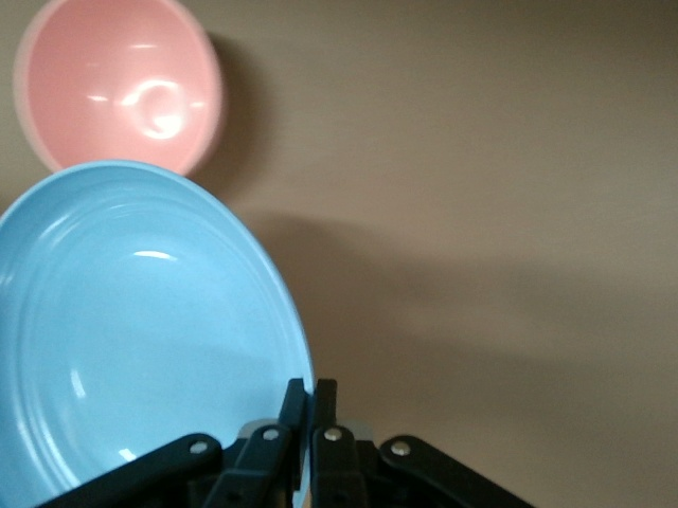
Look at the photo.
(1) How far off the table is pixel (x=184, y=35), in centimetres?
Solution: 3.0 cm
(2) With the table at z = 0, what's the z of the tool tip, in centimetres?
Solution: 15.6 cm
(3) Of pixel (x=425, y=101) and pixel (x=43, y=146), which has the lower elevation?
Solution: pixel (x=425, y=101)
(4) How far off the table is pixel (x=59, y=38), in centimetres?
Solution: 4.1 cm
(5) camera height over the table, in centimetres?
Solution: 30.9 cm
